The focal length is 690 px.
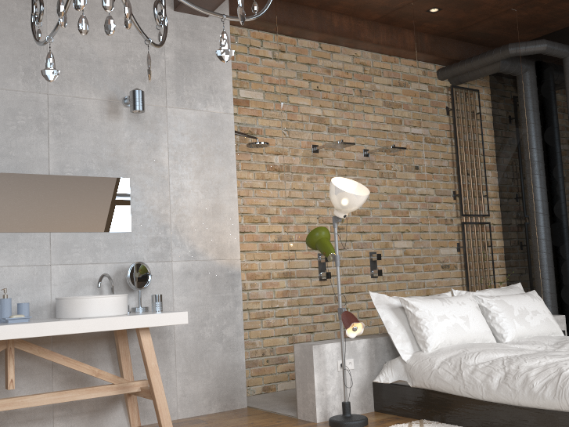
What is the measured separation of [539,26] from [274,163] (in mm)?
3229

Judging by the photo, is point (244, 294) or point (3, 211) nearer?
point (3, 211)

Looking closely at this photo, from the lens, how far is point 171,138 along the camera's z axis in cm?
506

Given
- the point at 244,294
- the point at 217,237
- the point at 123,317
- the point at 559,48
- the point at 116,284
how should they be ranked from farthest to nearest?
1. the point at 559,48
2. the point at 244,294
3. the point at 217,237
4. the point at 116,284
5. the point at 123,317

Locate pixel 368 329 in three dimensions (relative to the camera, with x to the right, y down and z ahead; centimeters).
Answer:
(61, 85, 513)

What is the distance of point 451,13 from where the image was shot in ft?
19.9

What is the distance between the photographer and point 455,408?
4.23m

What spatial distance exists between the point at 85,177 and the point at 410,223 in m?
2.51

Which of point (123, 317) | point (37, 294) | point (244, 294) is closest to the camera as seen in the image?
point (123, 317)

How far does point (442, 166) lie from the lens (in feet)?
19.0

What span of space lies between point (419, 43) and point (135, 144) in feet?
8.29

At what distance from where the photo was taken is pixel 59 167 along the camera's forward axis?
4.56 m

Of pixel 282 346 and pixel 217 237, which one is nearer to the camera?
pixel 217 237

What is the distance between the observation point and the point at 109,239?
15.4ft

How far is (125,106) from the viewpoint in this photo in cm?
486

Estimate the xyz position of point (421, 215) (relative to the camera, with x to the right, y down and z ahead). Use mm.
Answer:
(1096, 19, 5581)

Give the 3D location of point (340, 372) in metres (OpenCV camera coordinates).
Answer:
(0.38, 1.06, 4.67)

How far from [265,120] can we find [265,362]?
2081 millimetres

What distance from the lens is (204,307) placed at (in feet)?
16.6

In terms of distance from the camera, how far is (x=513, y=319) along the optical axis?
5139mm

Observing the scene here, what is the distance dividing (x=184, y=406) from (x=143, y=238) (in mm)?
1216

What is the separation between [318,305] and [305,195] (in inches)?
30.8

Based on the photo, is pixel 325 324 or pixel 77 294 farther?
pixel 325 324
